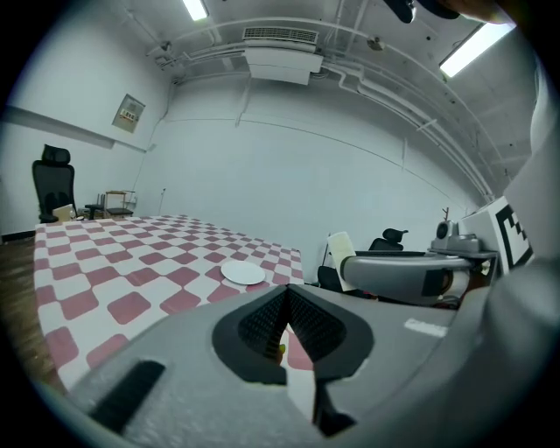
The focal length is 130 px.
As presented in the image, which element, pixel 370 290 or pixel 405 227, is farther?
pixel 405 227

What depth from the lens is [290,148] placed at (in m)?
1.61

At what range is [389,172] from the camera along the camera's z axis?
1545 millimetres

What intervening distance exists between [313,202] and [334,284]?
3.266 feet

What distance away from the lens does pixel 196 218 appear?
1.76 meters

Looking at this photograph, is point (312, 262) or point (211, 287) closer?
point (211, 287)

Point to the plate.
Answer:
(243, 273)

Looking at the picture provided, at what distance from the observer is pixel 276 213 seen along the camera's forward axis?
1690mm

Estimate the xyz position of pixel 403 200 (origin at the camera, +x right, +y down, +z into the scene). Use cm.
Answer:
(181.0, -33.2, 156.2)

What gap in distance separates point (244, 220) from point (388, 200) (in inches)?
80.46

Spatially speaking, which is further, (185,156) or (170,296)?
(185,156)

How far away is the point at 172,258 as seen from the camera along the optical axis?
1.207 feet

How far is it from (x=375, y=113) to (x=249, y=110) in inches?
77.43

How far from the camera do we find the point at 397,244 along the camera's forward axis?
1059 millimetres

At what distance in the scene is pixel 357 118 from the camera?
59.44 inches

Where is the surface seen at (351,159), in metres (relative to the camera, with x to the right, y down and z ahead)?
(0.924, -0.856, 1.574)

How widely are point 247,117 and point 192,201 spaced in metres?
1.49

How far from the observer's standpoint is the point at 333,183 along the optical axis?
161.6 centimetres
